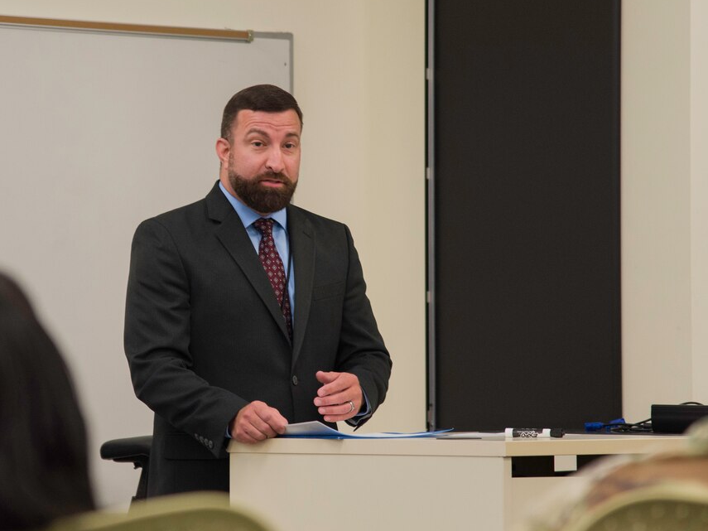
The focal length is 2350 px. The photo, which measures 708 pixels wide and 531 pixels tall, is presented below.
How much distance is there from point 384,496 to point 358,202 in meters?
5.30

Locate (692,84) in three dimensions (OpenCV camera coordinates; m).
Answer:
(1.04, -0.55, 7.19)

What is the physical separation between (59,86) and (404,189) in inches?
63.4

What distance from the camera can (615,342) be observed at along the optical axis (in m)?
8.10

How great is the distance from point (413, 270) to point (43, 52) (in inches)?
73.8

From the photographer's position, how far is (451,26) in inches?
390

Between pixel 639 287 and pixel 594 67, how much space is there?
0.89 metres

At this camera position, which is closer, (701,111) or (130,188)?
(701,111)

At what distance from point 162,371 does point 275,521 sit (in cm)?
53

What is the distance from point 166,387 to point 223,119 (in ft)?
3.55

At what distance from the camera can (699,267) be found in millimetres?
7151

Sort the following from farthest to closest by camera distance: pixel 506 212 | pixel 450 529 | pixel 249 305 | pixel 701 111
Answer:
pixel 506 212, pixel 701 111, pixel 249 305, pixel 450 529

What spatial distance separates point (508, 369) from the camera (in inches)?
356

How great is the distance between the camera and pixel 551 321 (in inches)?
341

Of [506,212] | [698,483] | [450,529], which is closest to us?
[698,483]

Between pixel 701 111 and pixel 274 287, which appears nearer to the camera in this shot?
pixel 274 287

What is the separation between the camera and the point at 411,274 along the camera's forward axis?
10.1m

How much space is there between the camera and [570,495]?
237 cm

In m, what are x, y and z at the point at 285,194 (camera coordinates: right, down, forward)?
(-0.17, -0.18, 5.95)

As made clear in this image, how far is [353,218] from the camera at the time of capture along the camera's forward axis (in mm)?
10103

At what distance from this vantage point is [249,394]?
5.74 metres

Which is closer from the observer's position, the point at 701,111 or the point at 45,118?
the point at 701,111

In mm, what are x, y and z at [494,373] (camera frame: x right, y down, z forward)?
(550, 421, 9197)
